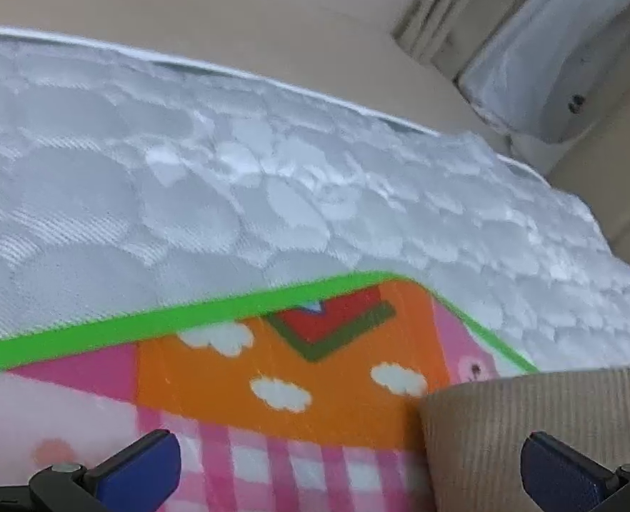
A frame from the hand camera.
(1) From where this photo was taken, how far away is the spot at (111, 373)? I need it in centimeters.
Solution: It's 17.8 centimeters away.
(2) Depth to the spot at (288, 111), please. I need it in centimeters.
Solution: Its depth is about 43.8 centimeters.
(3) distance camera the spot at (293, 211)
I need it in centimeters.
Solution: Depth: 34.3 centimeters.
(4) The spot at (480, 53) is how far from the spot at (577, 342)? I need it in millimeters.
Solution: Around 1172 millimeters, point to point.
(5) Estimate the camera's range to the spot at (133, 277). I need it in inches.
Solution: The spot at (133, 277) sits about 9.4 inches away.
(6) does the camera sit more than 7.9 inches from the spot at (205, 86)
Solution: yes
